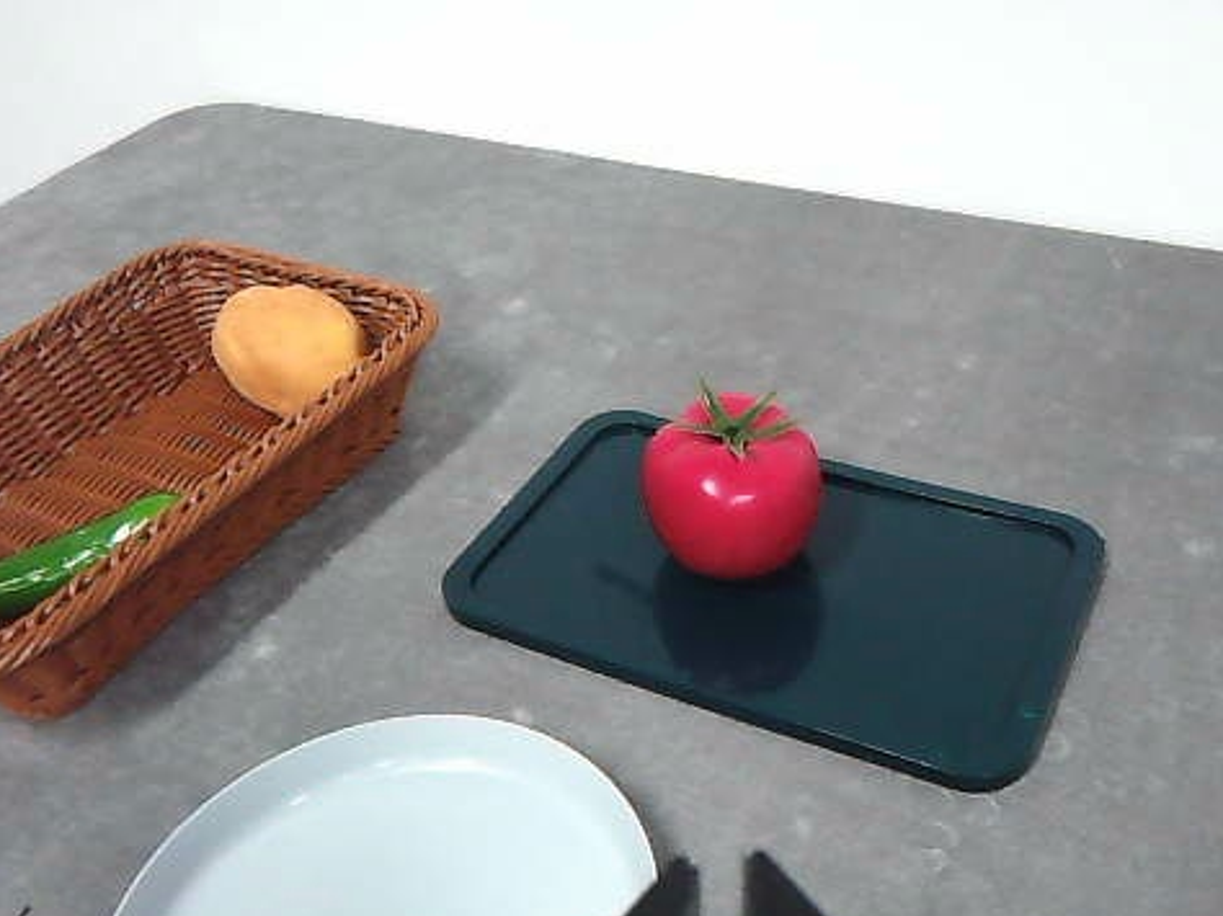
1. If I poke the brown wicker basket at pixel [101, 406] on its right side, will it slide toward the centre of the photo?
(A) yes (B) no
B
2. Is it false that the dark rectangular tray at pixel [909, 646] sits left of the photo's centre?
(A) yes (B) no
A
